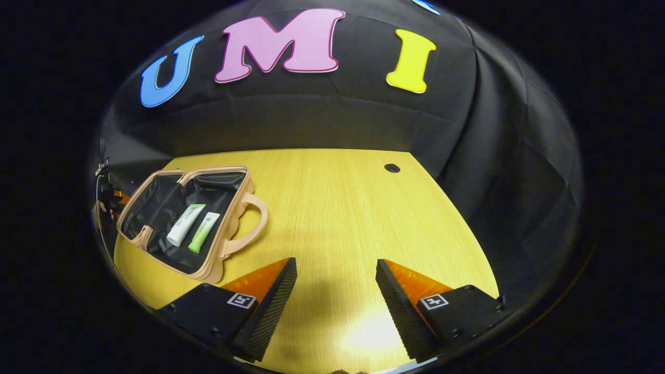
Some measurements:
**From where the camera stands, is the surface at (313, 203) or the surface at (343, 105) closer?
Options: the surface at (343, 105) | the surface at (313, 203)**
the surface at (313, 203)

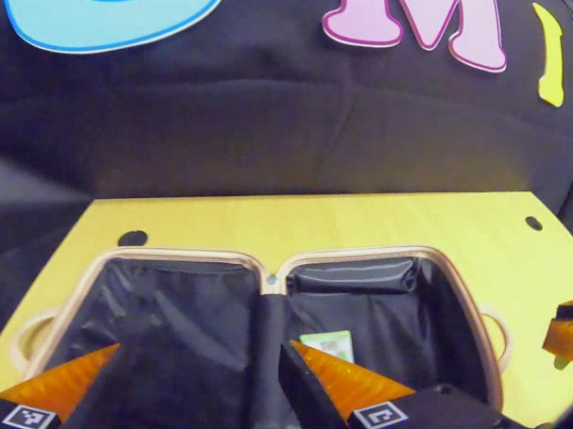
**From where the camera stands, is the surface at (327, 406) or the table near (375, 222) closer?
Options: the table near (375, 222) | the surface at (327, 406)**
the surface at (327, 406)

